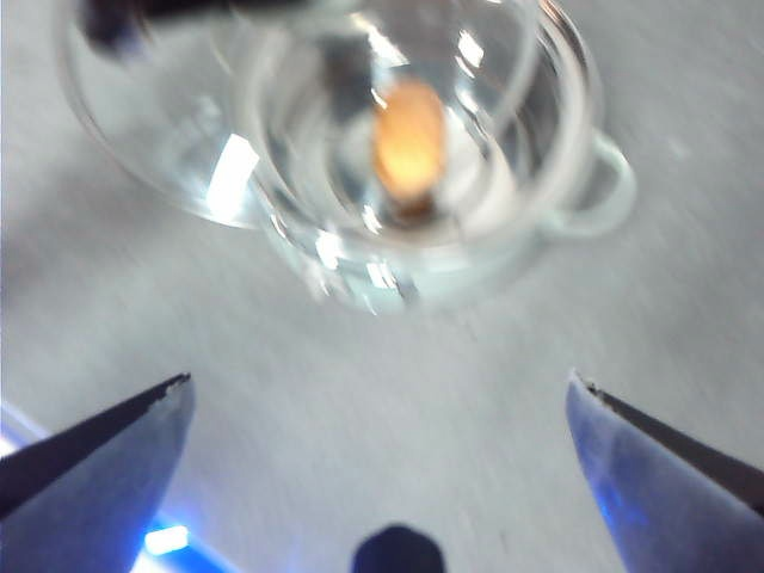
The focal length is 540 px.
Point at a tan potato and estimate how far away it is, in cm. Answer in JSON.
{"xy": [408, 140], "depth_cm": 38.7}
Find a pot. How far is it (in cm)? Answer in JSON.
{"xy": [585, 203], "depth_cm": 47.6}
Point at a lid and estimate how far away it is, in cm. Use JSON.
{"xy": [145, 119], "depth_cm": 50.1}
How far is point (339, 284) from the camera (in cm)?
36.6
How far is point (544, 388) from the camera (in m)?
0.440
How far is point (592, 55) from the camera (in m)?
0.508
